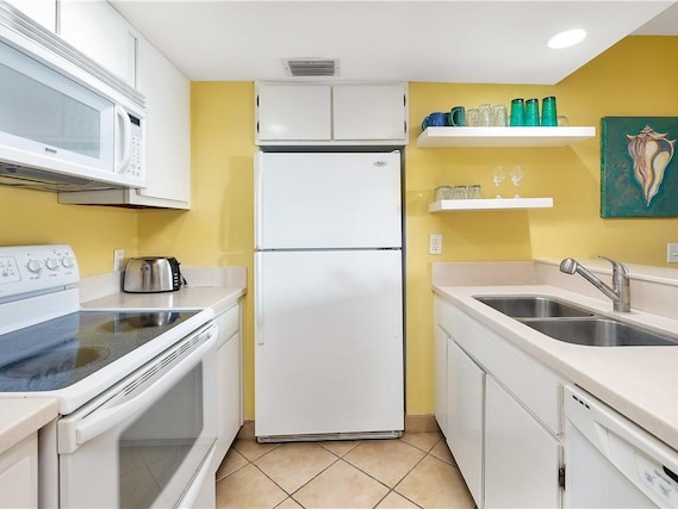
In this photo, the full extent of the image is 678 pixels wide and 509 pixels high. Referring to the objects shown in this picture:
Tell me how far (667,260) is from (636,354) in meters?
1.81

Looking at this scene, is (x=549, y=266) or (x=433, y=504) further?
(x=549, y=266)

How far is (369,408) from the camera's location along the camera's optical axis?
206 cm

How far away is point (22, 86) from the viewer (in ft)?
3.17

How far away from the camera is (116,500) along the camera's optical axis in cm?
88

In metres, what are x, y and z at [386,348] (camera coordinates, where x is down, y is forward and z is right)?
(0.53, 2.05, 0.27)

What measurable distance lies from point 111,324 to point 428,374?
5.67 feet

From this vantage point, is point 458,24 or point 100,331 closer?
point 100,331

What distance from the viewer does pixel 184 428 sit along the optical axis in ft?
4.17

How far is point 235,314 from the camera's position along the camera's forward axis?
2083 mm

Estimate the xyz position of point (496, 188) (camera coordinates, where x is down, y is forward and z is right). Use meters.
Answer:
(-0.41, 2.23, 0.99)

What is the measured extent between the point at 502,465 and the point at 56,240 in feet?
6.56

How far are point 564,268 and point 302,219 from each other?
1.28 m

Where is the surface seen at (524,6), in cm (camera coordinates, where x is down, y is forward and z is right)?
(-101, 145, 76)

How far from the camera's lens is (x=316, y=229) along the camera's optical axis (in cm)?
202

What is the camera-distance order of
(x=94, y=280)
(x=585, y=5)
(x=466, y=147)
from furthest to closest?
(x=466, y=147) → (x=94, y=280) → (x=585, y=5)

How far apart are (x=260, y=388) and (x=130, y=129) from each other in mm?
1420

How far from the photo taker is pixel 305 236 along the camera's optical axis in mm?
2022

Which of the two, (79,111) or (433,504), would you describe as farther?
(433,504)

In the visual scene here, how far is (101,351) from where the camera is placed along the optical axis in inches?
41.6

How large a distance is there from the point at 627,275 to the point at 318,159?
153cm

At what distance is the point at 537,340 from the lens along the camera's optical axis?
3.48ft

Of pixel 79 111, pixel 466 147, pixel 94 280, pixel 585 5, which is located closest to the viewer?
pixel 79 111
